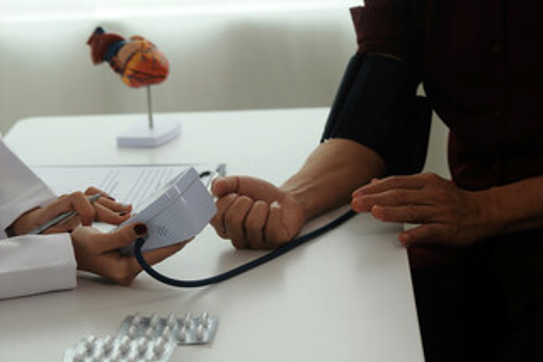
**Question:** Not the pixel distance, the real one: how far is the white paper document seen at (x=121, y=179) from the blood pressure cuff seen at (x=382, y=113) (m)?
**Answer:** It comes to 0.312 meters.

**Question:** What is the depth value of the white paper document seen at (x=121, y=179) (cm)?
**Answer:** The white paper document seen at (x=121, y=179) sits about 170.8 centimeters away.

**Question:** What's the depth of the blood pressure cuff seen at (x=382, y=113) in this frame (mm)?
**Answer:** Close to 1648 millimeters.

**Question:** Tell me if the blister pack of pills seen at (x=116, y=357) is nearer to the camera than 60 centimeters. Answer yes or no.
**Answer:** no

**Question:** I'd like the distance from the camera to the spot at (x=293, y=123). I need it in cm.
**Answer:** I'd say 194.4 centimeters.

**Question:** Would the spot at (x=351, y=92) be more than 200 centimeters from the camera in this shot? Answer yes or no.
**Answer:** no

